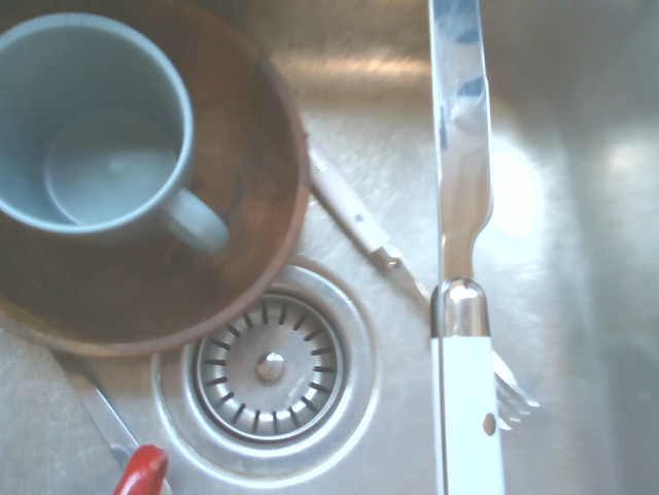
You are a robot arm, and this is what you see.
The Euclidean distance from the spot at x=403, y=340 to the brown bowl at x=247, y=197 measures 115 millimeters.
The distance between the lens and the spot at x=330, y=339 is 346 millimeters.
In camera coordinates, the brown bowl at x=247, y=197 has a depth of 331 millimeters.
